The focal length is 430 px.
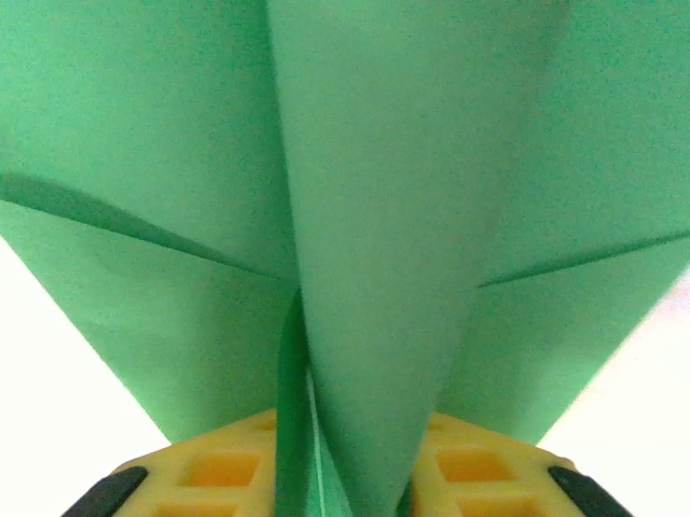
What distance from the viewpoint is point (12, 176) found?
8.2 centimetres

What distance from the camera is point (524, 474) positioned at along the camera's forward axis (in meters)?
0.06

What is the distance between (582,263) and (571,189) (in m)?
0.02

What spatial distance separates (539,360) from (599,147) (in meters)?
0.05

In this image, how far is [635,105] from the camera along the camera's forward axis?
83 millimetres

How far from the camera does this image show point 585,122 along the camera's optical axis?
0.273ft

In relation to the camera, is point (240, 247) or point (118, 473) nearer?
point (118, 473)

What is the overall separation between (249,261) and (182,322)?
0.064ft

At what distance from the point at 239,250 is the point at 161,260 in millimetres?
16

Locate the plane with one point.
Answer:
(377, 215)

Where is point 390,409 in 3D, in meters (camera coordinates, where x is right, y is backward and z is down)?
(0.007, -0.063, 0.022)

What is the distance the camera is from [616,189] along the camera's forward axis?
8.9 cm

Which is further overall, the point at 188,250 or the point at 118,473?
the point at 188,250

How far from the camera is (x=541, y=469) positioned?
2.49 inches

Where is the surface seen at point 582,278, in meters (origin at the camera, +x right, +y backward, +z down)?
(0.052, -0.092, 0.003)

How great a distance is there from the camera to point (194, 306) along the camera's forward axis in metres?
0.09

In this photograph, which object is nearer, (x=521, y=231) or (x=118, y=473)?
(x=118, y=473)

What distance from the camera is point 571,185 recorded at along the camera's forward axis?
0.289 feet
